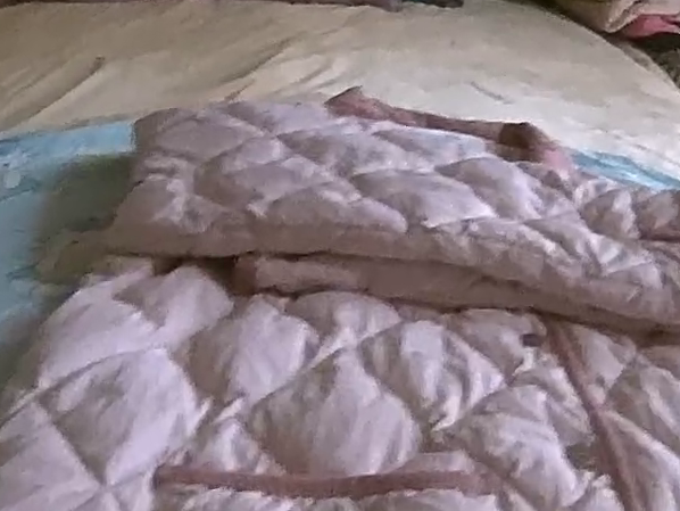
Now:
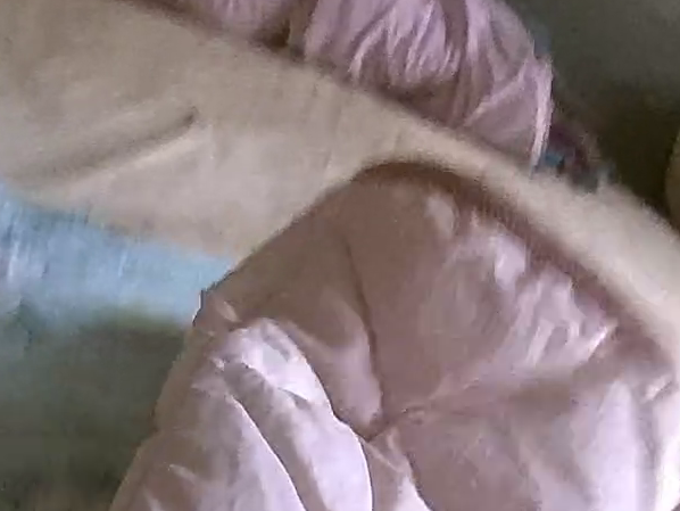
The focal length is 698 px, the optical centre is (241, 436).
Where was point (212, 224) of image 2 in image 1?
[122, 113]
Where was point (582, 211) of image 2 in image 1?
[448, 24]
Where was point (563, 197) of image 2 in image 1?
[427, 19]
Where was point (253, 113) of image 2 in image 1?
[143, 45]
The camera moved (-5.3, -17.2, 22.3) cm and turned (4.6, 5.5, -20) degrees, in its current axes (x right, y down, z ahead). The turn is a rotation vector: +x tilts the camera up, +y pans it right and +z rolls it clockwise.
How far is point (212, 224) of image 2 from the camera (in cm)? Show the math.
In image 1: (122, 113)
Lens distortion: too large to triangulate
Estimated depth: about 46.3 cm
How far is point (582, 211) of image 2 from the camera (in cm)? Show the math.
In image 1: (448, 24)
Lens distortion: too large to triangulate
Estimated depth: about 105.7 cm
